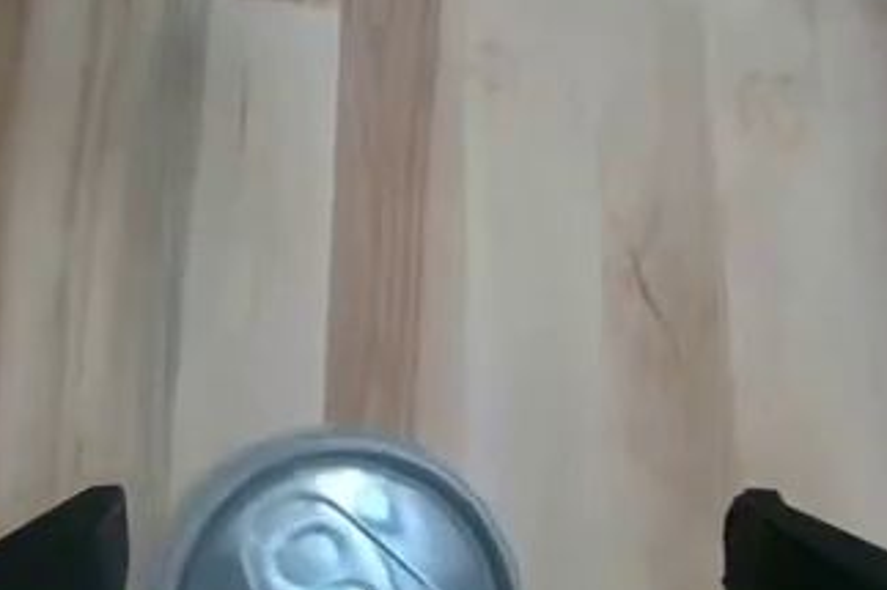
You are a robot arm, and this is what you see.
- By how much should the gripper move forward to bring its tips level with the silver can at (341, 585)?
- 1.0 cm
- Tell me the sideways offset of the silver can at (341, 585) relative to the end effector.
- left by 1.1 cm
